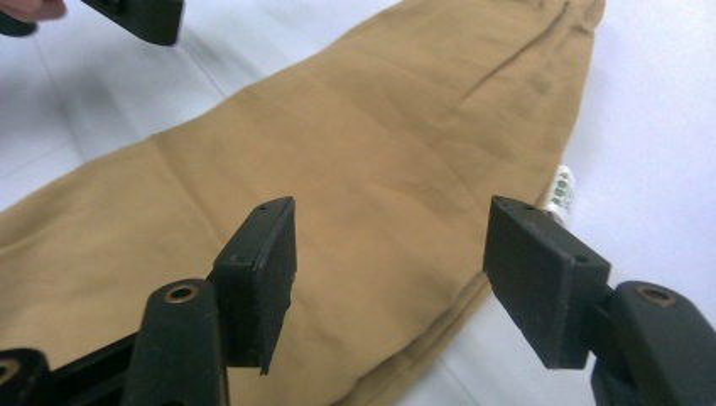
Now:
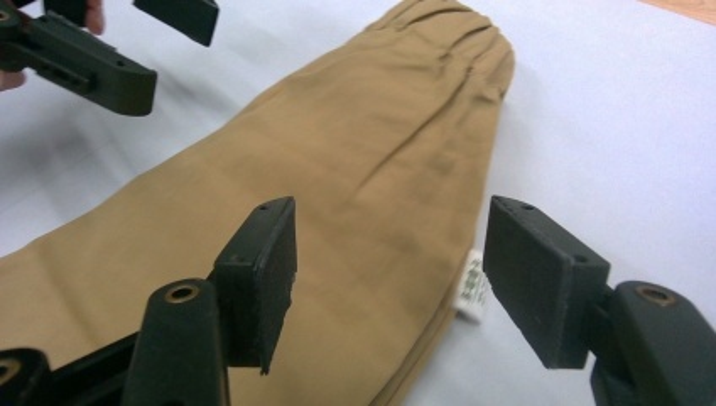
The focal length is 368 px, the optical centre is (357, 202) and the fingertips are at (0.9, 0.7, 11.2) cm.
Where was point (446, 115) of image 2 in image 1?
[544, 42]
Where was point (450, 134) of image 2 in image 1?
[548, 59]
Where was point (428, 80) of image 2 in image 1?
[527, 11]
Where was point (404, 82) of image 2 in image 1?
[505, 12]
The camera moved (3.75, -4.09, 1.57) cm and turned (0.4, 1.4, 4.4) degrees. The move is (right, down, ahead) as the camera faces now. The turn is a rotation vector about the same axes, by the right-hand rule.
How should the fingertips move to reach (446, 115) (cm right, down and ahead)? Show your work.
Match in image 1: (544, 42)
Lens distortion: small
Without the rotation = (544, 42) rotated by (-0.4, -1.4, -4.4) degrees = (520, 34)
Parallax in y = 34 − 115 = -81 px
Pixels from centre = 34 − 202 = -168 px
Depth = (focal length × move down − pixels from centre × move ahead) ÷ parallax = (368 × (-4.09) − (-168) × 1.57) ÷ (-81) = (-1505.12 − (-263.76)) ÷ (-81) = -1241.36 ÷ (-81) = 15.3 cm
Right of the camera = (x − centre x) × depth ÷ focal length = (446 − 357) × 15.3 ÷ 368 = 3.7 cm
Down from the camera = (y − centre y) × depth ÷ focal length = (115 − 202) × 15.3 ÷ 368 = -3.6 cm
Offset = (right, down, depth) − fingertips = (3.7, -3.6, 15.3) − (0.9, 0.7, 11.2) = (2.8, -4.3, 4.1) cm
Between the fingers? no
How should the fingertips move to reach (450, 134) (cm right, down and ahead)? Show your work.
Match in image 1: (548, 59)
Lens distortion: small
Without the rotation = (548, 59) rotated by (-0.4, -1.4, -4.4) degrees = (525, 50)
Parallax in y = 50 − 134 = -84 px
Pixels from centre = 50 − 202 = -152 px
Depth = (focal length × move down − pixels from centre × move ahead) ÷ parallax = (368 × (-4.09) − (-152) × 1.57) ÷ (-84) = (-1505.12 − (-238.64)) ÷ (-84) = -1266.48 ÷ (-84) = 15.1 cm
Right of the camera = (x − centre x) × depth ÷ focal length = (450 − 357) × 15.1 ÷ 368 = 3.8 cm
Down from the camera = (y − centre y) × depth ÷ focal length = (134 − 202) × 15.1 ÷ 368 = -2.8 cm
Offset = (right, down, depth) − fingertips = (3.8, -2.8, 15.1) − (0.9, 0.7, 11.2) = (2.9, -3.5, 3.9) cm
Between the fingers? no
